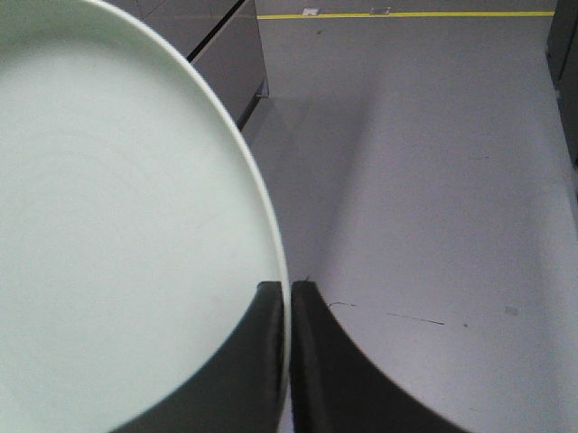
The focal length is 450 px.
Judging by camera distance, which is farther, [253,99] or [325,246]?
[253,99]

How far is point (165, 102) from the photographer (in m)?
0.14

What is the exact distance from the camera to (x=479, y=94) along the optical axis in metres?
1.91

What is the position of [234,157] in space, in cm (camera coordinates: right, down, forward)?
(-1.5, -1.3, 13.3)

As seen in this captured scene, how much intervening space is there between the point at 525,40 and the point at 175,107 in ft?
8.22

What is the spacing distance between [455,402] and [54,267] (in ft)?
3.52

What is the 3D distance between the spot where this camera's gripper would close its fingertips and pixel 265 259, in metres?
0.02

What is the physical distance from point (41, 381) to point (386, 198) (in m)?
1.44

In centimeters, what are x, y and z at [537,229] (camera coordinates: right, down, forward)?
(75.3, 8.4, 134.1)

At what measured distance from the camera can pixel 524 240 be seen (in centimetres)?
131.8

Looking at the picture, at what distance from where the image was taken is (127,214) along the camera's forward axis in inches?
5.74

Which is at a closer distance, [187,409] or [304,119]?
[187,409]

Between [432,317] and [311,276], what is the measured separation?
0.35 meters

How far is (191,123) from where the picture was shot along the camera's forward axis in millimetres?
136

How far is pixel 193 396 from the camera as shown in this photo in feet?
0.22

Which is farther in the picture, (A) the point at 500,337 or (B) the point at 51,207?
(A) the point at 500,337

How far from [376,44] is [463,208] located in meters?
1.28

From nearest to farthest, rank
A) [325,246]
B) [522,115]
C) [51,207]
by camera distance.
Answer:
[51,207] → [325,246] → [522,115]

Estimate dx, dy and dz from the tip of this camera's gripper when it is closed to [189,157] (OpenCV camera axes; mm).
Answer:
(-30, -44, 18)

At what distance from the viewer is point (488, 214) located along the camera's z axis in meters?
1.41

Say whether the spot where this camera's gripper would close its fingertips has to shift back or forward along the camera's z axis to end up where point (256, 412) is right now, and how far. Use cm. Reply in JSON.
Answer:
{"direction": "back", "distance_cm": 5.5}

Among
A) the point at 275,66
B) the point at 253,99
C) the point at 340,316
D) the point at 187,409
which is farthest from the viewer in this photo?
the point at 275,66

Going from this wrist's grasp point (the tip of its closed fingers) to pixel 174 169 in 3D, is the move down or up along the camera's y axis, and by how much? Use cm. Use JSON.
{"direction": "up", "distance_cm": 4.0}

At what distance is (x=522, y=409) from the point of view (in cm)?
98.8

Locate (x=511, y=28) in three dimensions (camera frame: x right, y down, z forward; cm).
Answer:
(115.7, -88.9, 230.2)

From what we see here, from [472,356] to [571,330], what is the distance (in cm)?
25.5

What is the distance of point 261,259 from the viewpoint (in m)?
0.14
